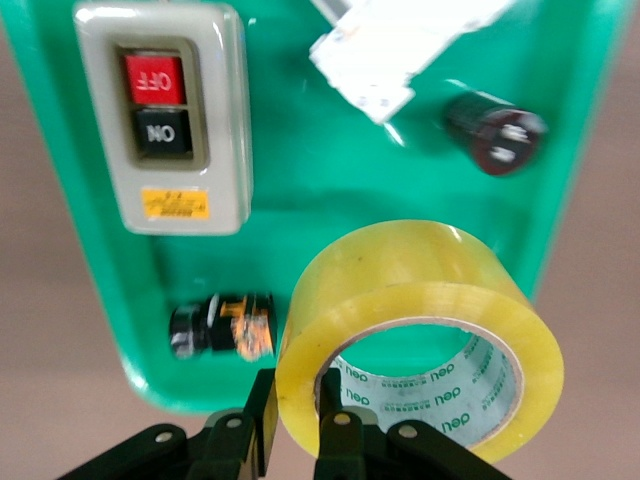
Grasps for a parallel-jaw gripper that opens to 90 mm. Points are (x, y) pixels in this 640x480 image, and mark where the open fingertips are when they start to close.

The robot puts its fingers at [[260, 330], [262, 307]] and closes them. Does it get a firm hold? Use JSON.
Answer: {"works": false, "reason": "too_narrow"}

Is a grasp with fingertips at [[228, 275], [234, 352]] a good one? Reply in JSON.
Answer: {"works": true}

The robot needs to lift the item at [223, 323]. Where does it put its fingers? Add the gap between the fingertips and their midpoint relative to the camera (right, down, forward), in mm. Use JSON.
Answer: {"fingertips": [[161, 310], [292, 318]], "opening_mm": 90, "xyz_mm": [-66, 48, 267]}

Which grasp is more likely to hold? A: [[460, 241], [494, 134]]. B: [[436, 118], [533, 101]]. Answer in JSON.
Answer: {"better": "B", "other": "finger_hits_object"}

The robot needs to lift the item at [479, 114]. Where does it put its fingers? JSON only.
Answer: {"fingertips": [[450, 172], [520, 79]]}

